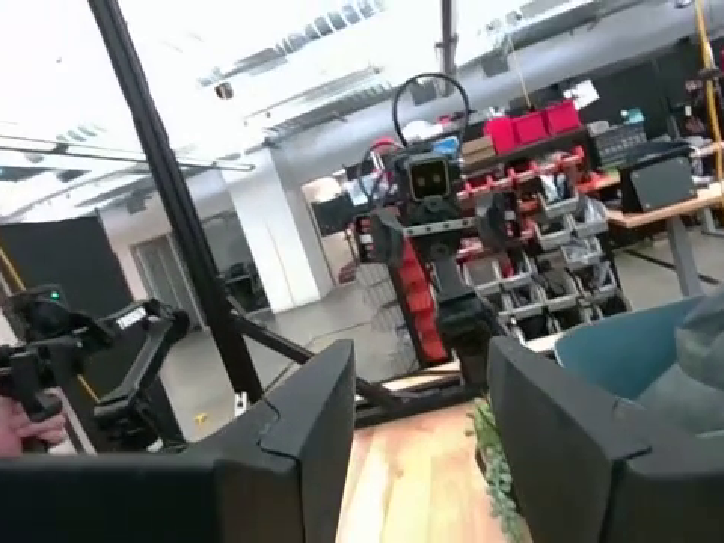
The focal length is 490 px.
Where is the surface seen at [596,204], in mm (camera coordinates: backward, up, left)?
(-2219, 311, -1091)

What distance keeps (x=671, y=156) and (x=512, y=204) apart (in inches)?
80.41

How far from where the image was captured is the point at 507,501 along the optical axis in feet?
1.376

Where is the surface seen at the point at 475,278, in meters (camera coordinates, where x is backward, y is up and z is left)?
(-2.395, -0.034, -0.567)

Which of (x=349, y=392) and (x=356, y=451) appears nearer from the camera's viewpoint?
(x=349, y=392)

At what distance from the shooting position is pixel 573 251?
224.4cm

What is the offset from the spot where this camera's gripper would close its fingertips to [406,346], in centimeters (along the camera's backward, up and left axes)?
(-314.1, -48.3, -28.9)

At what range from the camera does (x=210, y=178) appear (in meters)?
5.686

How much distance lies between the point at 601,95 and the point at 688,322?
5.081m

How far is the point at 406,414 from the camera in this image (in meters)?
0.760

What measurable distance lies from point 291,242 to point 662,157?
163.92 inches

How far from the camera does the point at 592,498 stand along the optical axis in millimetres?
63

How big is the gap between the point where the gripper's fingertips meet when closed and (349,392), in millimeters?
26

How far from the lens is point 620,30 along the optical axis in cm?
486.3

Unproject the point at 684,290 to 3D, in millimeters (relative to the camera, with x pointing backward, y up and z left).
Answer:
(-2467, -99, -1680)

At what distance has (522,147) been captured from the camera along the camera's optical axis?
7.214 feet

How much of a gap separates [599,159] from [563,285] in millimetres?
2939

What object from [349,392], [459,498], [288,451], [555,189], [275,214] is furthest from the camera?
[275,214]

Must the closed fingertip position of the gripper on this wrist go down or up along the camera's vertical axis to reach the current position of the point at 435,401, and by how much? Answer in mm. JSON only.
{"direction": "down", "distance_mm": 185}

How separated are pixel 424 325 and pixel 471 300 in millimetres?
2337

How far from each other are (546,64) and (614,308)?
371.6 cm

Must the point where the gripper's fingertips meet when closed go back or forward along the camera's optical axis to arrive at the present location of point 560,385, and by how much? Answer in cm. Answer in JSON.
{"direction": "back", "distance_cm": 3.1}

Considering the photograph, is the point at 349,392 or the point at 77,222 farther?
the point at 77,222

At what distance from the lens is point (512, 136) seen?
2.234 metres

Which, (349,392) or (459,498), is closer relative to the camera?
(349,392)

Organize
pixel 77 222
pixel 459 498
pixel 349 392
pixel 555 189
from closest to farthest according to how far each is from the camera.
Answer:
1. pixel 349 392
2. pixel 459 498
3. pixel 555 189
4. pixel 77 222

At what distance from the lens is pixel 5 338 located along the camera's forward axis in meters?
2.374
